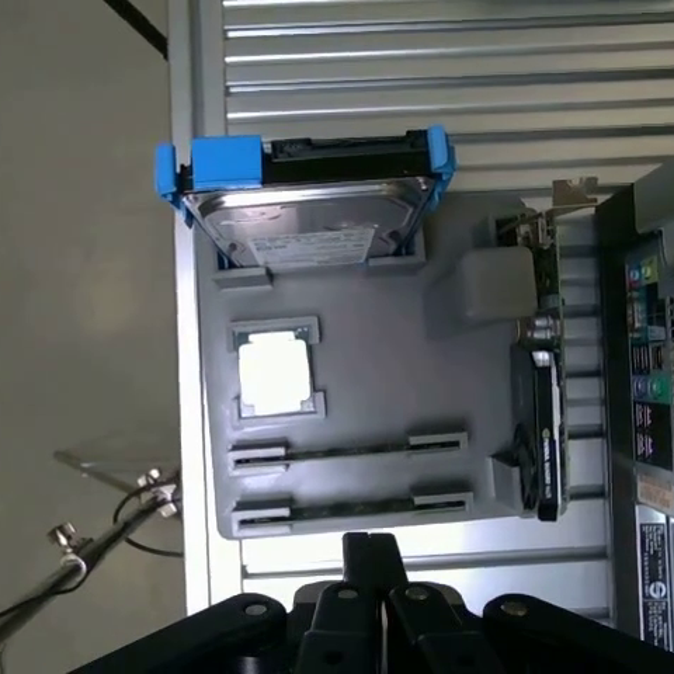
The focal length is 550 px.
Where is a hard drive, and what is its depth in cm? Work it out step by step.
Pixel: (301, 204)
Endpoints: (176, 207), (441, 194)
Span in pixels = √((441 − 176)² + (207 − 194)²) = 265 px
Actual span ≈ 11.0 cm
Depth = focal length × actual span / span in pixels = 550 × 11.0 / 265 = 22.8 cm
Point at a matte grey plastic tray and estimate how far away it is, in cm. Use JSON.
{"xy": [393, 435], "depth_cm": 35.1}
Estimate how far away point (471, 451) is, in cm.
35.1
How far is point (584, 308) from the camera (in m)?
0.365
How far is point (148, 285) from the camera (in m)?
1.240
